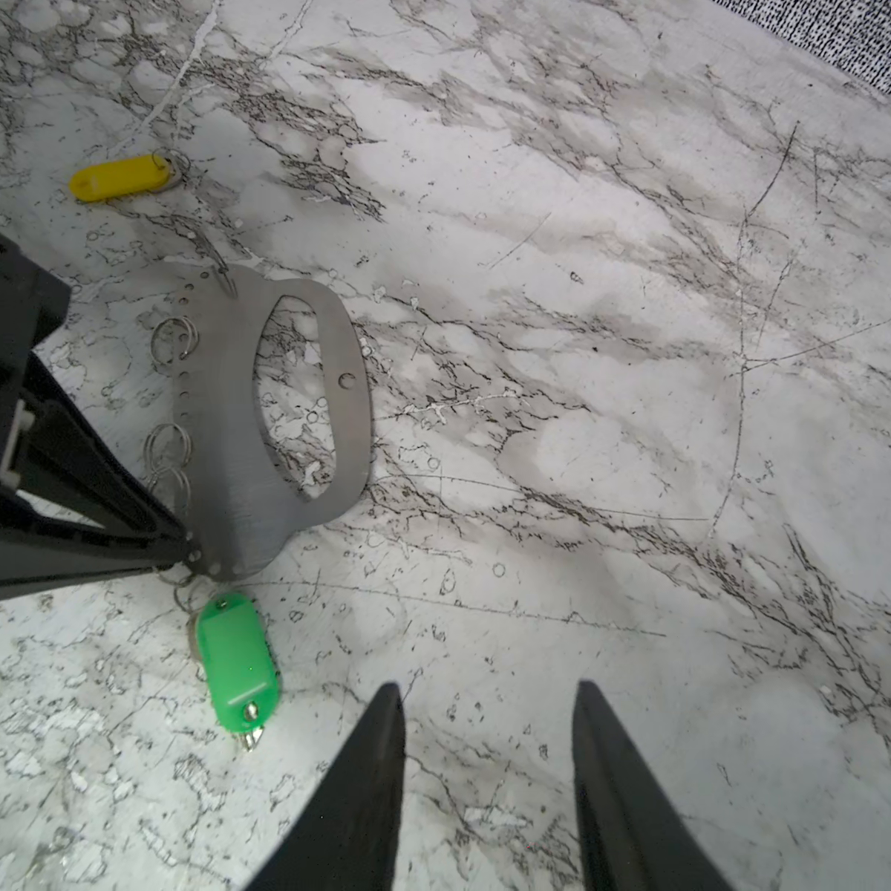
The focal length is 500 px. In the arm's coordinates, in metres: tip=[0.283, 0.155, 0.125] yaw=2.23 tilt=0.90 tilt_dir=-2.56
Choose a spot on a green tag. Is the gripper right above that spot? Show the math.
Green tag: at (237, 663)
Where the gripper would land: (458, 692)
Error right in the picture ≈ -0.083 m
Error up in the picture ≈ 0.010 m
Picture right, in the arm's axes = (cos(yaw), sin(yaw)) = (cos(2.23), sin(2.23)) = (-0.612, 0.790)
Picture up, in the arm's axes = (-sin(yaw), cos(yaw)) = (-0.790, -0.612)
Move = error right × picture right + error up × picture up = -0.083 × (-0.612, 0.790) + 0.010 × (-0.790, -0.612) = (0.043, -0.072) m
Target = tip + move = (0.283, 0.155) + (0.043, -0.072) = (0.326, 0.083) m
Distance to move = √(0.043² + (-0.072)²) = 0.084 m
Lined up (within 0.02 m)? 0.084 ≥ 0.02, so no
